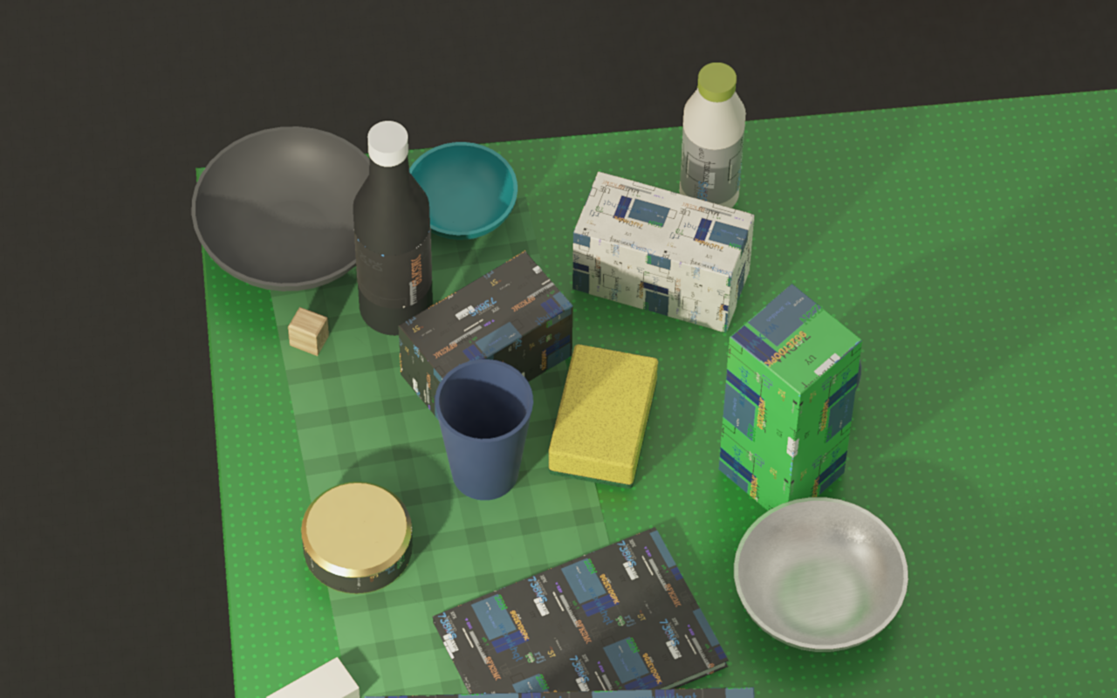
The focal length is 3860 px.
Operator: the camera and the bowl near (820,574) less than 700cm apart?
Robot: Yes
Operator: I want to know how far the surface at (304,510) is from the surface at (840,668). [cm] Leave out the unit.
Robot: 44
Operator: Depth estimate for the surface at (505,179), please. [cm] Leave out the unit.
Robot: 318
Operator: Depth of the block near (308,331) from the viewer in cm? Leave out the unit.
Robot: 308
Operator: depth of the cup near (484,426)
[cm] Leave out the unit.
Robot: 304
